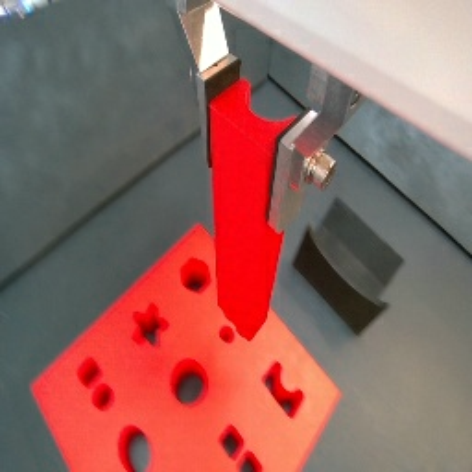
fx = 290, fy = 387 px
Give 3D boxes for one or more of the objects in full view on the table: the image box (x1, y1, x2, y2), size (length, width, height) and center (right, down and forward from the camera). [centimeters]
black curved block: [293, 199, 402, 334]; [11.4, 11.1, 6.2]; [16.2, 2.3, 41.0] cm

